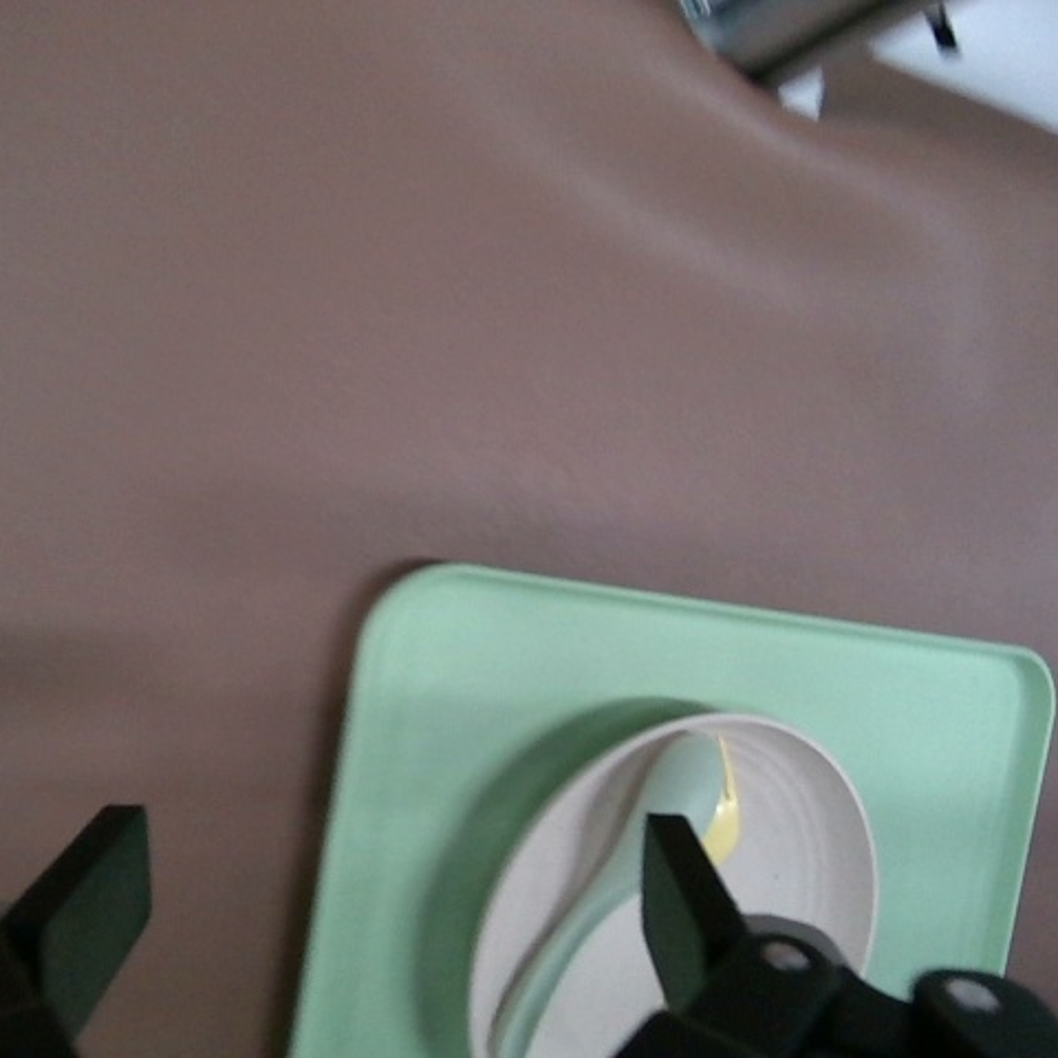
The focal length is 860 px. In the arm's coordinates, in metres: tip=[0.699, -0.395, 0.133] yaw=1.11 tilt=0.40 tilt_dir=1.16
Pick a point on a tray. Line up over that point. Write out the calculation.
Tray: at (499, 682)
Spot straight below the gripper: (264, 700)
Error right in the image ~ 0.086 m
Error up in the image ~ -0.002 m
Image right, in the arm's axes = (cos(yaw), sin(yaw)) = (cos(1.11), sin(1.11)) = (0.445, 0.896)
Image up, in the arm's axes = (-sin(yaw), cos(yaw)) = (-0.896, 0.445)
Move = error right * image right + error up * image up = 0.086 * (0.445, 0.896) + (-0.002) * (-0.896, 0.445) = (0.040, 0.076) m
Target = tip + move = (0.699, -0.395) + (0.040, 0.076) = (0.739, -0.319) m
Length of the move = sqrt(0.040**2 + 0.076**2) = 0.086 m
Lined up to begin with (within 0.02 m)? 0.086 >= 0.02, so no
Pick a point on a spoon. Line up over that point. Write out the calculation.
Spoon: at (691, 772)
Spot straight below the gripper: (264, 700)
Error right in the image ~ 0.160 m
Error up in the image ~ -0.042 m
Image right, in the arm's axes = (cos(yaw), sin(yaw)) = (cos(1.11), sin(1.11)) = (0.445, 0.896)
Image up, in the arm's axes = (-sin(yaw), cos(yaw)) = (-0.896, 0.445)
Move = error right * image right + error up * image up = 0.160 * (0.445, 0.896) + (-0.042) * (-0.896, 0.445) = (0.109, 0.125) m
Target = tip + move = (0.699, -0.395) + (0.109, 0.125) = (0.808, -0.270) m
Length of the move = sqrt(0.109**2 + 0.125**2) = 0.166 m
Lined up to begin with (within 0.02 m)? 0.166 >= 0.02, so no
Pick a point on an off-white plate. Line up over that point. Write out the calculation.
Off-white plate: at (803, 860)
Spot straight below the gripper: (264, 700)
Error right in the image ~ 0.220 m
Error up in the image ~ -0.091 m
Image right, in the arm's axes = (cos(yaw), sin(yaw)) = (cos(1.11), sin(1.11)) = (0.445, 0.896)
Image up, in the arm's axes = (-sin(yaw), cos(yaw)) = (-0.896, 0.445)
Move = error right * image right + error up * image up = 0.220 * (0.445, 0.896) + (-0.091) * (-0.896, 0.445) = (0.179, 0.157) m
Target = tip + move = (0.699, -0.395) + (0.179, 0.157) = (0.878, -0.238) m
Length of the move = sqrt(0.179**2 + 0.157**2) = 0.238 m
Lined up to begin with (within 0.02 m)? 0.238 >= 0.02, so no
